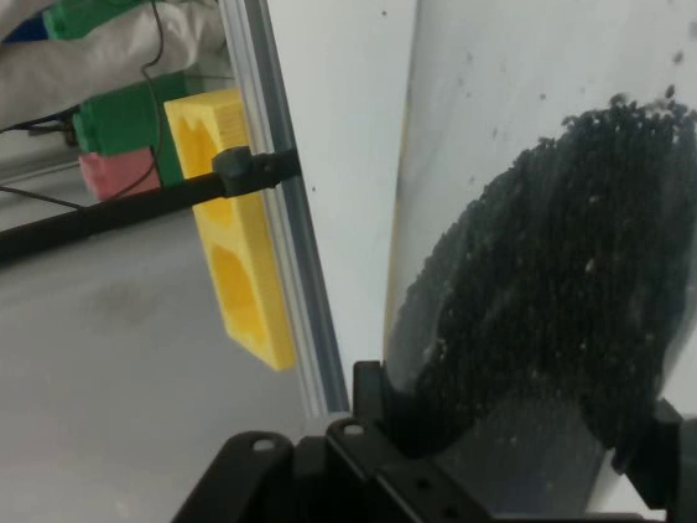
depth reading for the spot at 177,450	3.5 feet.
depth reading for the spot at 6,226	8.0 feet.
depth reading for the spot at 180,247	6.2 feet.
